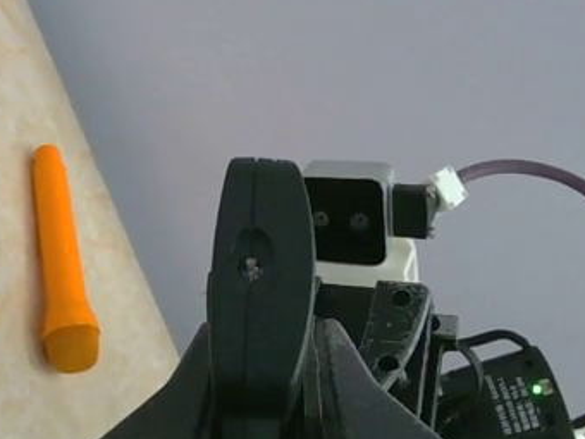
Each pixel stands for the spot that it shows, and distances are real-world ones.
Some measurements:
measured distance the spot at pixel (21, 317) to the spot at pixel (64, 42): 0.424 m
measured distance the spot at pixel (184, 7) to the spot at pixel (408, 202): 0.637 m
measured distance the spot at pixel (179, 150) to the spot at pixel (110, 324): 0.246 m
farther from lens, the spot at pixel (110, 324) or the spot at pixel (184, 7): The spot at pixel (184, 7)
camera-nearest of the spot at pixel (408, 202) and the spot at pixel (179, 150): The spot at pixel (408, 202)
